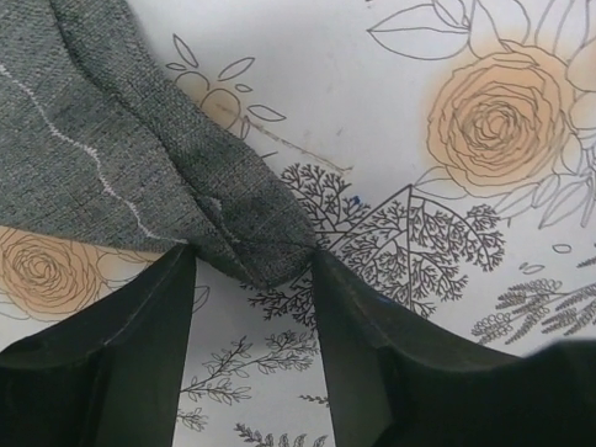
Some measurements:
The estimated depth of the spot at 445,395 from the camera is 4.9 cm.
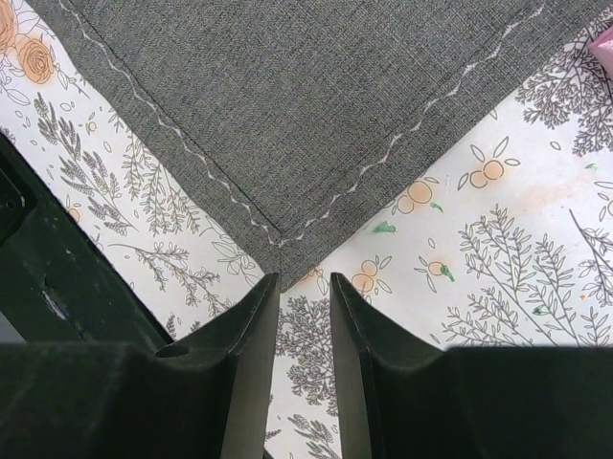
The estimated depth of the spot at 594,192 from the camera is 17.6 cm.
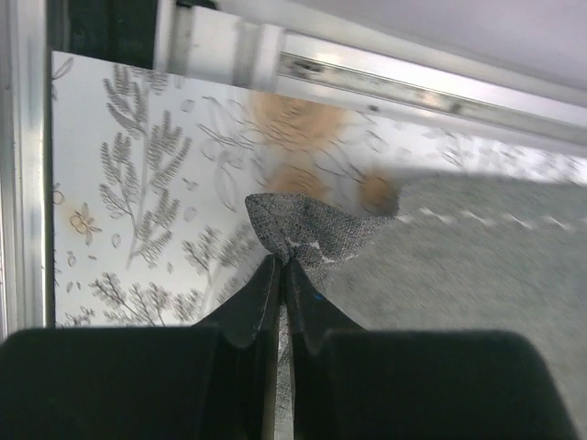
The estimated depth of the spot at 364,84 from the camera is 17.4 cm.
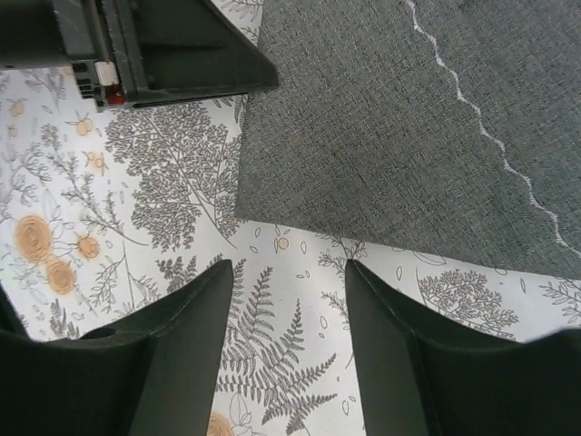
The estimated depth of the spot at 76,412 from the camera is 4.9 cm.
